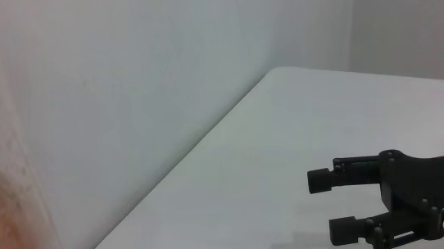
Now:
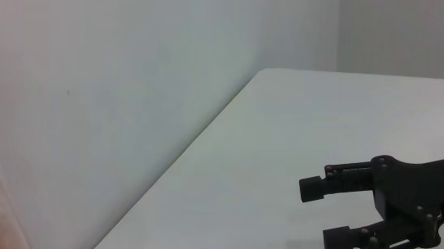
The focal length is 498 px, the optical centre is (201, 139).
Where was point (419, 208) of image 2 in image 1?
[424, 201]
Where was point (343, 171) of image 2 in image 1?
[351, 164]
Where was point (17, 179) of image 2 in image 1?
[34, 166]
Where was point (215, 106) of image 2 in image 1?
[226, 101]
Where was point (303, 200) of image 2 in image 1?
[311, 191]
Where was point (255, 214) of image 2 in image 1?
[264, 206]
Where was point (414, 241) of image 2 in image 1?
[418, 232]
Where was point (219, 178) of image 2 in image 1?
[229, 171]
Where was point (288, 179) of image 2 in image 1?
[297, 174]
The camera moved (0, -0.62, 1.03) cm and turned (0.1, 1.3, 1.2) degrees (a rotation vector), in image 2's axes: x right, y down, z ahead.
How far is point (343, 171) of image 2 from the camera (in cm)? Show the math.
In image 1: (351, 164)
Lens distortion: small
Without the rotation = (351, 164) rotated by (-0.1, -1.3, -1.2) degrees = (339, 162)
Parallax in y = 162 − 171 = -9 px, too small to triangulate
Depth by eye ≈ 37.4 cm
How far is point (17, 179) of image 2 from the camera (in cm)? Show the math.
In image 1: (34, 166)
Lens distortion: small
Without the rotation = (34, 166) rotated by (-0.1, -1.3, -1.2) degrees = (22, 171)
Parallax in y = 171 − 179 = -8 px, too small to triangulate
Depth by eye ≈ 39.0 cm
